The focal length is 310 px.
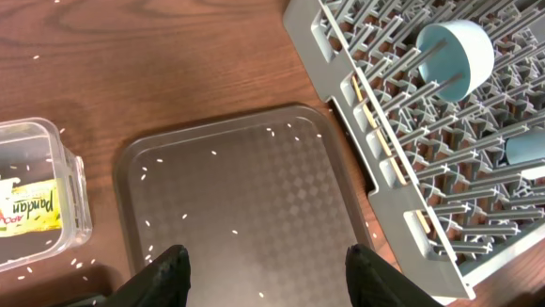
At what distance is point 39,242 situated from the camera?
0.34 meters

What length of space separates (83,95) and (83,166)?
0.328ft

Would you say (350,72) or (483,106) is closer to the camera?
(350,72)

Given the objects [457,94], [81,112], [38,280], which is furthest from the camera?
[457,94]

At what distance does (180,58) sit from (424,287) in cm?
45.8

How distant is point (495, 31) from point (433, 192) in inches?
13.52

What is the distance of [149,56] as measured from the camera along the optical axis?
0.43 meters

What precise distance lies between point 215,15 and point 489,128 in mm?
482

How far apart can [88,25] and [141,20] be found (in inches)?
2.80

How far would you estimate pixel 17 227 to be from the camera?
0.33 m

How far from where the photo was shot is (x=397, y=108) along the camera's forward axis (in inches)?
19.02

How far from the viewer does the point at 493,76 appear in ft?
1.79

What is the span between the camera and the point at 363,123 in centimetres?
41.0

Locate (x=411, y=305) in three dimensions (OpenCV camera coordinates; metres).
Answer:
(0.027, 0.030, 0.060)

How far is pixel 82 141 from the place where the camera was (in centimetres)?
38.3

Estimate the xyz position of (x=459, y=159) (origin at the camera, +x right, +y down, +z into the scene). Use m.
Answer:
(0.266, 0.009, 0.436)

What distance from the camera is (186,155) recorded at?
0.40 metres

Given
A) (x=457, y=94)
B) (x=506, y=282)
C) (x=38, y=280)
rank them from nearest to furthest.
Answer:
(x=38, y=280) < (x=457, y=94) < (x=506, y=282)

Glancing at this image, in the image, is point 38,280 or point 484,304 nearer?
point 38,280

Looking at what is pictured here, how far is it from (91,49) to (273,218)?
0.34 meters

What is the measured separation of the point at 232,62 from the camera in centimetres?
45.9

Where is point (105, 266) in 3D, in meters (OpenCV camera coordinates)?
(-0.195, 0.132, 0.352)

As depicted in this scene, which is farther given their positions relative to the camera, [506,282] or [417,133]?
[506,282]
